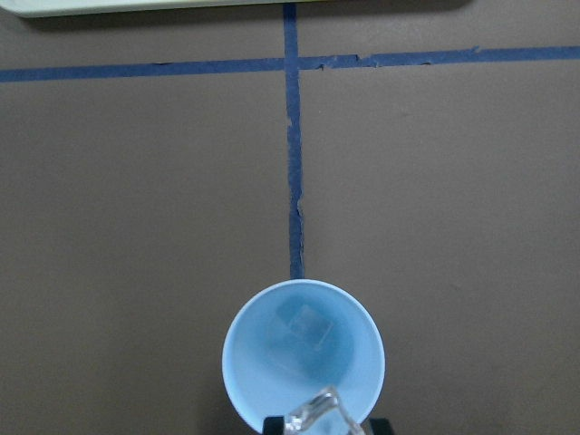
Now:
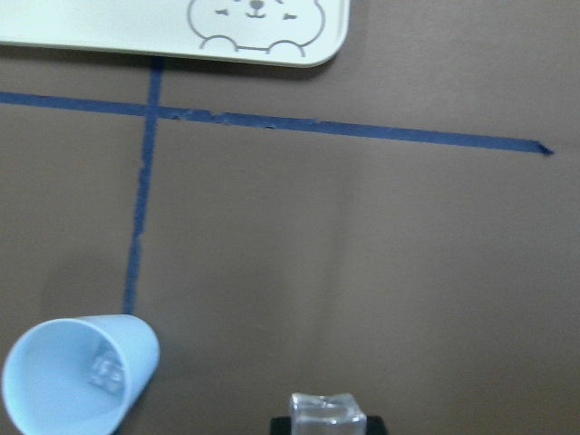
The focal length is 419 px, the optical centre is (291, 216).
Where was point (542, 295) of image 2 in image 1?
out of view
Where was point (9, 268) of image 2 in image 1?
[152, 259]
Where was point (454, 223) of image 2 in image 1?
out of view
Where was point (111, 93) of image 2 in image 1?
[242, 50]
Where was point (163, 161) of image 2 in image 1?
[313, 116]
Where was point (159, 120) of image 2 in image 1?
[300, 72]
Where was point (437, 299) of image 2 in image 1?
out of view
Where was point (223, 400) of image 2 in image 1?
[429, 375]
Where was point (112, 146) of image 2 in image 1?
[252, 107]
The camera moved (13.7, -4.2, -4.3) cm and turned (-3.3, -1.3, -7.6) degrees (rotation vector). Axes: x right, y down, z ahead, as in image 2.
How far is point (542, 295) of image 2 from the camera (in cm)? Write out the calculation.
In image 1: out of view, so can't triangulate
Depth ≈ 32.1 cm
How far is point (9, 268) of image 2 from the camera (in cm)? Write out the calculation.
In image 1: (152, 259)
Lens distortion: small
With the camera's turn undone = (152, 259) rotated by (3.3, 1.3, 7.6) degrees = (160, 217)
Shift in x = 160 - 9 = 151 px
Pixels from centre = 160 - 291 = -131 px
Depth = (focal length * move right - pixels from centre * move ahead) / shift = (419 * 13.7 - (-131) * (-4.3)) / 151 = (5740.3 - 563.3) / 151 = 5177 / 151 = 34.3 cm
